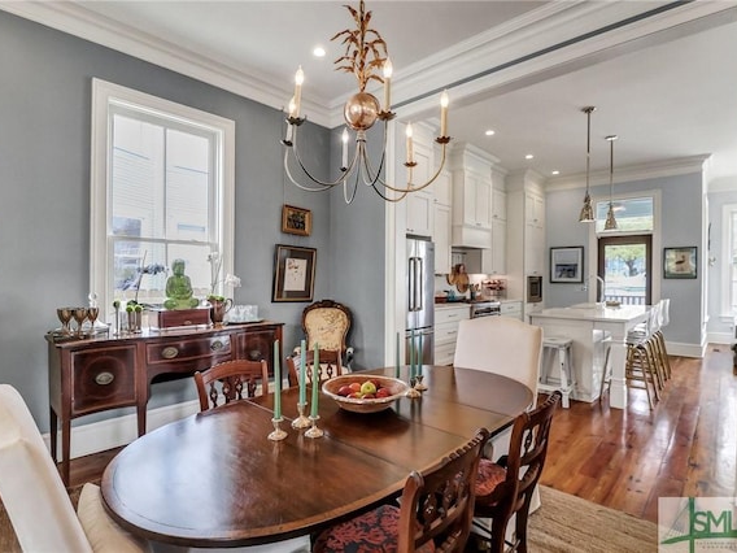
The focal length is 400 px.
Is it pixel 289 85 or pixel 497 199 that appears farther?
pixel 497 199

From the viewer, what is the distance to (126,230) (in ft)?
9.83

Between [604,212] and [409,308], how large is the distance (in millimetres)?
5268

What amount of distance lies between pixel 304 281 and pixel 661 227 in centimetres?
613

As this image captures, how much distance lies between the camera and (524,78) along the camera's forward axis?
2.89 m

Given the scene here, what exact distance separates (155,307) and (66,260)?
621 mm

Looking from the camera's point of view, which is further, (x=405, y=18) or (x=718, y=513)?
(x=405, y=18)

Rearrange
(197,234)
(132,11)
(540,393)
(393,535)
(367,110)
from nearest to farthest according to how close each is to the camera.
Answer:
1. (393,535)
2. (367,110)
3. (132,11)
4. (197,234)
5. (540,393)

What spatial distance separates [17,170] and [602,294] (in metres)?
7.35

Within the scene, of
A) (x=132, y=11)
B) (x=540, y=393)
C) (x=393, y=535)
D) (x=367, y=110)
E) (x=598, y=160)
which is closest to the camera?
(x=393, y=535)

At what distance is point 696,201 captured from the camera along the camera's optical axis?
6.19 metres

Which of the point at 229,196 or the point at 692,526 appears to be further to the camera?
the point at 229,196

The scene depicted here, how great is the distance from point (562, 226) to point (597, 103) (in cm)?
363

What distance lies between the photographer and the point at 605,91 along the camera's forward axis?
152 inches

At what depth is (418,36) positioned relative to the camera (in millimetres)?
2965

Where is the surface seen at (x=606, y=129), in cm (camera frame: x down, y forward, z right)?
(-183, 486, 296)

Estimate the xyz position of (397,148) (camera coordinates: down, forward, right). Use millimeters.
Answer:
(-1220, 3770, 282)

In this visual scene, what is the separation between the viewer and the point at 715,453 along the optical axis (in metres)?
2.85

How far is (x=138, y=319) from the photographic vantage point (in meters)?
2.69

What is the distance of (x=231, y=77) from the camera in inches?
136

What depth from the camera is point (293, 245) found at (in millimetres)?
3959

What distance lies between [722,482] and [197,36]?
4721 millimetres

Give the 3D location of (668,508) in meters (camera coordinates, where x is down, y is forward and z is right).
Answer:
(1.30, 2.19, 1.69)
